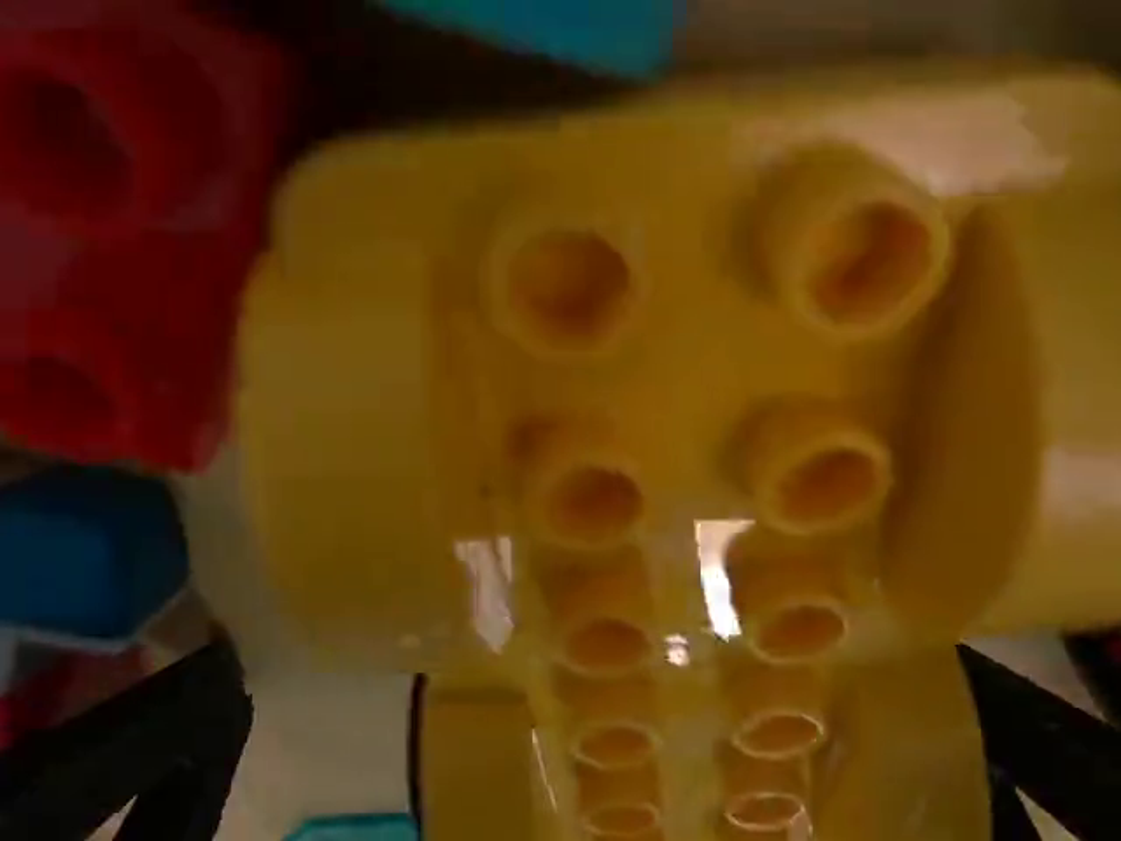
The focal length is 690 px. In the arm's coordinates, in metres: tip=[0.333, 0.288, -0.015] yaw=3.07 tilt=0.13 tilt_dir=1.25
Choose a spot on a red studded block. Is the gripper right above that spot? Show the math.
Red studded block: pixel (132, 211)
Where the gripper would land: (579, 675)
Error right in the picture ~ -0.026 m
Error up in the picture ~ 0.069 m
Picture right, in the arm's axes = (cos(yaw), sin(yaw)) = (cos(3.07), sin(3.07)) = (-0.997, 0.072)
Picture up, in the arm's axes = (-sin(yaw), cos(yaw)) = (-0.072, -0.997)
Move = error right * picture right + error up * picture up = -0.026 * (-0.997, 0.072) + 0.069 * (-0.072, -0.997) = (0.021, -0.071) m
New position = tip + move = (0.333, 0.288) + (0.021, -0.071) = (0.354, 0.217) m
Distance to move = sqrt(0.021**2 + (-0.071)**2) = 0.074 m
Lined up (within 0.02 m)? 0.074 >= 0.02, so no
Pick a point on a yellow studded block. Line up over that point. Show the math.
Yellow studded block: pixel (701, 377)
Where the gripper would land: (579, 675)
Error right in the picture ~ 0.010 m
Error up in the picture ~ 0.057 m
Picture right, in the arm's axes = (cos(yaw), sin(yaw)) = (cos(3.07), sin(3.07)) = (-0.997, 0.072)
Picture up, in the arm's axes = (-sin(yaw), cos(yaw)) = (-0.072, -0.997)
Move = error right * picture right + error up * picture up = 0.010 * (-0.997, 0.072) + 0.057 * (-0.072, -0.997) = (-0.014, -0.056) m
New position = tip + move = (0.333, 0.288) + (-0.014, -0.056) = (0.319, 0.232) m
Distance to move = sqrt((-0.014)**2 + (-0.056)**2) = 0.058 m
Lined up before moving (within 0.02 m)? 0.058 >= 0.02, so no
